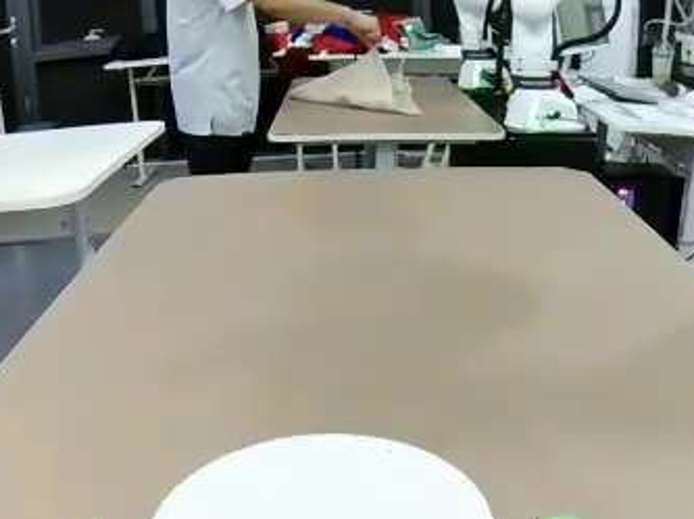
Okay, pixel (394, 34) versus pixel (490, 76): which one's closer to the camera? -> Pixel (490, 76)
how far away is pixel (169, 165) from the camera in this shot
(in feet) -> Approx. 16.4 ft
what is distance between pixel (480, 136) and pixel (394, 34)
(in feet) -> Approx. 8.6 ft
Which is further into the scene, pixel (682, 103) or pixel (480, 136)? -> Pixel (682, 103)
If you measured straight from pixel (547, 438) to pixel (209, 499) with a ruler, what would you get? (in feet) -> Approx. 1.1 ft
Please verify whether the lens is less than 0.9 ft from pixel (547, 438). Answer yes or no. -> No
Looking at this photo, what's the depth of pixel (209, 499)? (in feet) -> Approx. 0.4 ft
